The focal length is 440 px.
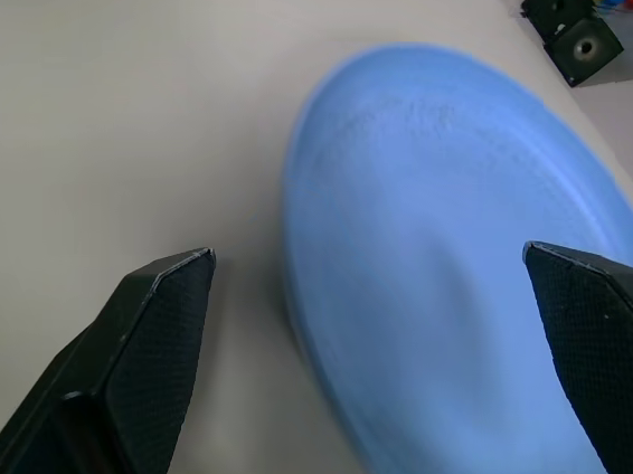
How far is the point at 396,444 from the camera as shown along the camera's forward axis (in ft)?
0.380

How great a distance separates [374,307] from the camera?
13.2 centimetres

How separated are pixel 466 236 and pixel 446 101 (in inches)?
2.39

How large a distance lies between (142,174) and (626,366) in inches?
4.39

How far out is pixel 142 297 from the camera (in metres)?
0.069

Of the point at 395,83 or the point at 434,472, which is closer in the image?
the point at 434,472

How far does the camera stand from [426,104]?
7.16 inches

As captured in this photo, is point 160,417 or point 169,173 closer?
point 160,417

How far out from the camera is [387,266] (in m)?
0.143

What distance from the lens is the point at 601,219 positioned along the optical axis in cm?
22.1

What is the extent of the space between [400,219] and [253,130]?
0.198ft

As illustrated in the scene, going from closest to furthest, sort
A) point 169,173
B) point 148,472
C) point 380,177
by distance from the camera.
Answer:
point 148,472 < point 169,173 < point 380,177

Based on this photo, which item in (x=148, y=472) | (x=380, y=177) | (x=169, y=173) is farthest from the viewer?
(x=380, y=177)

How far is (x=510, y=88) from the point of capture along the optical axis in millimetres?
201

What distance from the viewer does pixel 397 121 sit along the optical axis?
0.179m

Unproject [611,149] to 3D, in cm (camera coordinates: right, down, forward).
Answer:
(21.7, -6.5, 31.6)

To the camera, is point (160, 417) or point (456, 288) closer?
point (160, 417)

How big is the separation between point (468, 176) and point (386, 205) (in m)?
0.046

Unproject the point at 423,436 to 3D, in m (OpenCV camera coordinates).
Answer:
(0.030, 0.055, 0.121)

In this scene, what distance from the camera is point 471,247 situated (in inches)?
6.44

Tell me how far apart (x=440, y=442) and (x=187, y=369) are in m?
0.079

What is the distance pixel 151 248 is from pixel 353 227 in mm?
64

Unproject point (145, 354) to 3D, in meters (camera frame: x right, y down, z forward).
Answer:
(-0.026, 0.018, 0.067)
